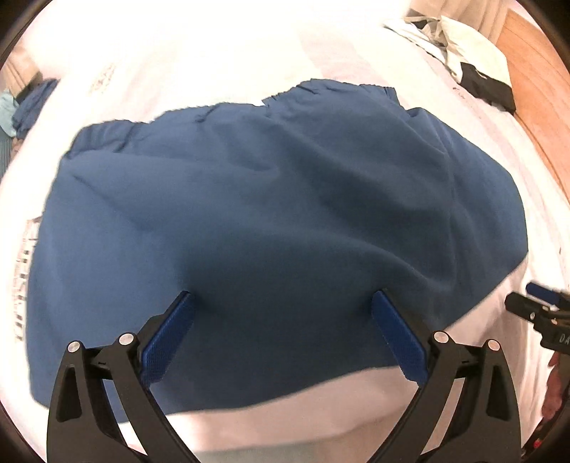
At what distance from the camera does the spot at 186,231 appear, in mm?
110 millimeters
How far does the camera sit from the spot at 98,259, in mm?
119 millimeters
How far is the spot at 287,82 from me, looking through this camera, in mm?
298 millimeters
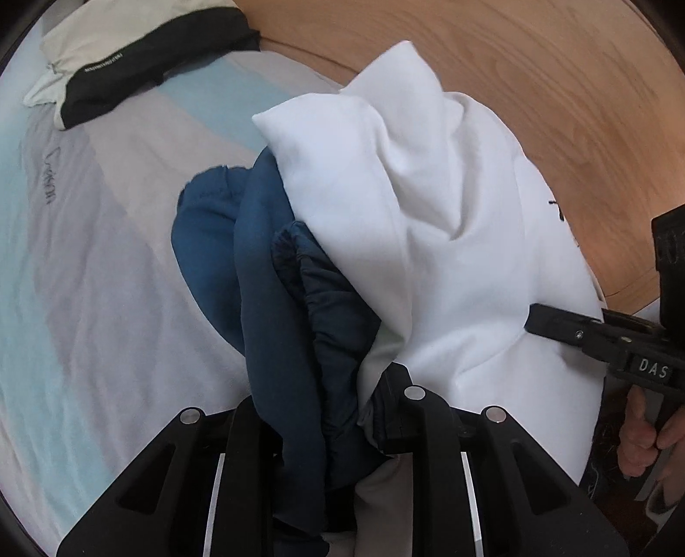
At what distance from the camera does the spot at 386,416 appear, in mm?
78 millimeters
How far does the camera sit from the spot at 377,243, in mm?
94 millimeters
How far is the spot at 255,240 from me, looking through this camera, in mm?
96 millimeters
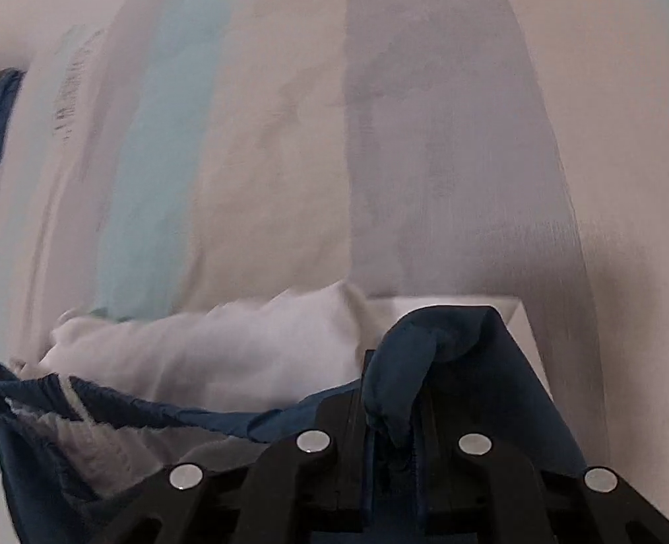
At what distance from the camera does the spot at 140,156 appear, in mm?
382 millimeters
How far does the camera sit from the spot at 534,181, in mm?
200 millimeters
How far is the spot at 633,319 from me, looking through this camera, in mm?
158 millimeters
